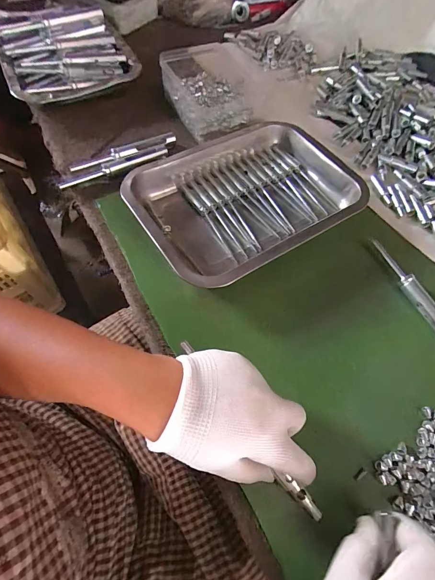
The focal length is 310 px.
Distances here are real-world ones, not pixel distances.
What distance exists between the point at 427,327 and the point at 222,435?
0.259 m

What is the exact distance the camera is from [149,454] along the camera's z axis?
34.8 centimetres

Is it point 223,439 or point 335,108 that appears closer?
point 223,439

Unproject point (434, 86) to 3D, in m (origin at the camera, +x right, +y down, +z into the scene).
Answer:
(0.372, -0.343, 0.542)

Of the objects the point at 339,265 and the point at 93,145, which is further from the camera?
the point at 93,145

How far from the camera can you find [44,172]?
1217mm

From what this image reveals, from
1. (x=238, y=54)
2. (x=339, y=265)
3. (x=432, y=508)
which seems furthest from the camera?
(x=238, y=54)

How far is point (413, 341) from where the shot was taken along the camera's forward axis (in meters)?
0.313

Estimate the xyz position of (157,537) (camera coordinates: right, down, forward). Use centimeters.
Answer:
(-6.6, 27.5, 32.5)

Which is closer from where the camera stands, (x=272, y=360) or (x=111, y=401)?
(x=111, y=401)

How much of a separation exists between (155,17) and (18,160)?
32.09 inches

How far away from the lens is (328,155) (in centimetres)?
40.9

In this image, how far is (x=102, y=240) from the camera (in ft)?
1.224

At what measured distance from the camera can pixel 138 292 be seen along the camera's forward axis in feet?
1.105

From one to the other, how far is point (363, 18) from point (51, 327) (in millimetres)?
711

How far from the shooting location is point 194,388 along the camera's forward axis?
207 millimetres

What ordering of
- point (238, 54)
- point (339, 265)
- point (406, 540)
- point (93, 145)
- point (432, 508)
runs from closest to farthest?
point (406, 540) → point (432, 508) → point (339, 265) → point (93, 145) → point (238, 54)

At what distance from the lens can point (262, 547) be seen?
226 mm

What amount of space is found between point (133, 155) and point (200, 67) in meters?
0.210

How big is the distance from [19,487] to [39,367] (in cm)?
8.1

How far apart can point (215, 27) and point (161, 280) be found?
571mm

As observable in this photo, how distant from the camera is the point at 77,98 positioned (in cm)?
48.7

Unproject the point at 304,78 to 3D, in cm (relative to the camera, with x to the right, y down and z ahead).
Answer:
(15.0, -35.6, 55.3)
